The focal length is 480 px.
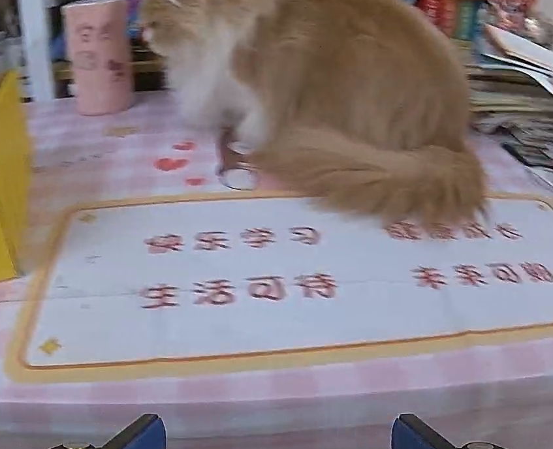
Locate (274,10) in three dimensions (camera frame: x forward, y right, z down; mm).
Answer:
(488, -2, -231)

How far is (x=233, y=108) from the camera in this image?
54.2cm

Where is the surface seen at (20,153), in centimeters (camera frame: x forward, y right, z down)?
(40.4, -23.4, -7.3)

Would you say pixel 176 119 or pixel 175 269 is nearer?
pixel 175 269

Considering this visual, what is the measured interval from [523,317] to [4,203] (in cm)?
38.9

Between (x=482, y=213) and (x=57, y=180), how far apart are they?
1.392 ft

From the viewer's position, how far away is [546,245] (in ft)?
1.34

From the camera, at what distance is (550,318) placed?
32.1 cm

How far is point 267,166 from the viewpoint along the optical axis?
1.613 ft

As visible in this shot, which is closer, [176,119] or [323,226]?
[323,226]

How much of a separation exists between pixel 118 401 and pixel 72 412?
0.095 feet

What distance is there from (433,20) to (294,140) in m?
0.52

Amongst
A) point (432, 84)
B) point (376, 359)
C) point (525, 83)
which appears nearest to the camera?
point (376, 359)

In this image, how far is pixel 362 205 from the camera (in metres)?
0.43

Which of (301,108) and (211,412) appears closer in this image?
(211,412)

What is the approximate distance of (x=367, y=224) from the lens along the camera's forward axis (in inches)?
16.25

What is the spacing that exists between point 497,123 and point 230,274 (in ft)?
1.60

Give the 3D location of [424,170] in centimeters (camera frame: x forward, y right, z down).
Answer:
(44.2, 13.8, -5.3)

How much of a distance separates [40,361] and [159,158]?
11.29 inches

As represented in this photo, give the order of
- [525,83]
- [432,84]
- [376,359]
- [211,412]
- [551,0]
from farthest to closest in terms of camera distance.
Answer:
[551,0] > [525,83] > [432,84] > [376,359] > [211,412]

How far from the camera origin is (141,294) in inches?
12.65

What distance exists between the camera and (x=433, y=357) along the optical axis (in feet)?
0.93

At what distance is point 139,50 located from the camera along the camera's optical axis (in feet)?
2.45
